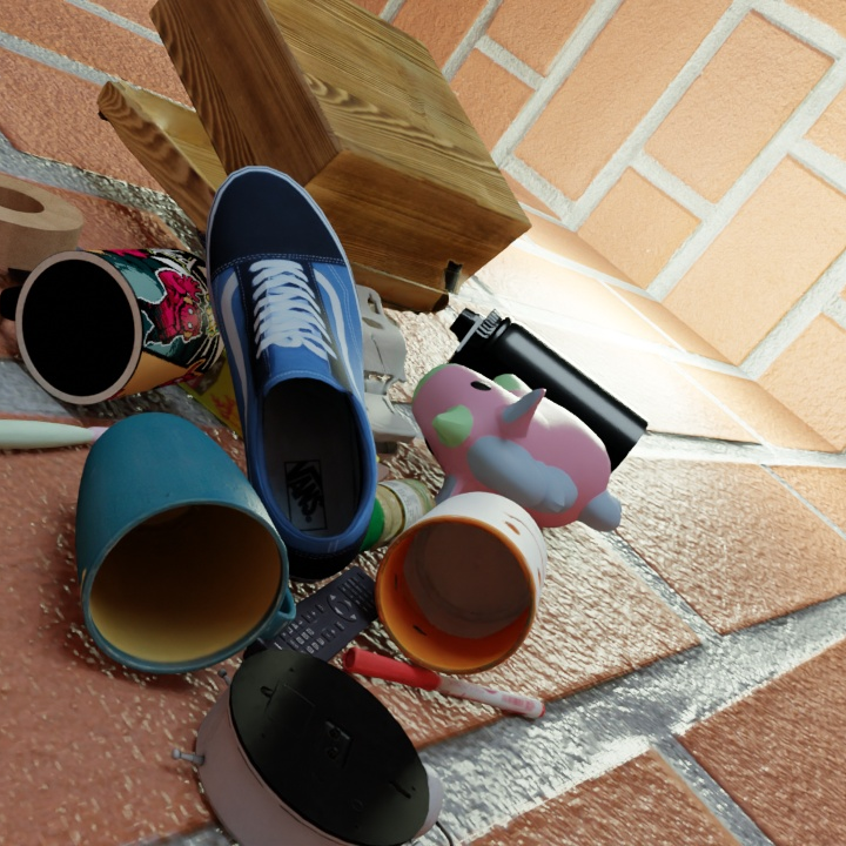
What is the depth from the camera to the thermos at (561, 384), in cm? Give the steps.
Edge pixels: (452, 323), (636, 444)
Physical size parallel to the image plane ≈ 20.8 cm
Size in the image = sqrt((636 - 452)^2 + (444 - 323)^2) = 220 px
Focal length ≈ 1080 px
Distance = focal length * physical size / size in the image = 1080 * 20.8 / 220 = 102.1 cm
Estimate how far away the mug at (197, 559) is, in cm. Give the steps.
Edge pixels: (176, 415), (176, 674)
Physical size parallel to the image plane ≈ 11.5 cm
Size in the image = 674 - 415 = 259 px
Distance = focal length * physical size / size in the image = 1080 * 11.5 / 259 = 48.0 cm
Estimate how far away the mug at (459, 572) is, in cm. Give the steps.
Edge pixels: (459, 494), (459, 675)
Physical size parallel to the image plane ≈ 10.0 cm
Size in the image = 675 - 494 = 181 px
Distance = focal length * physical size / size in the image = 1080 * 10.0 / 181 = 59.7 cm
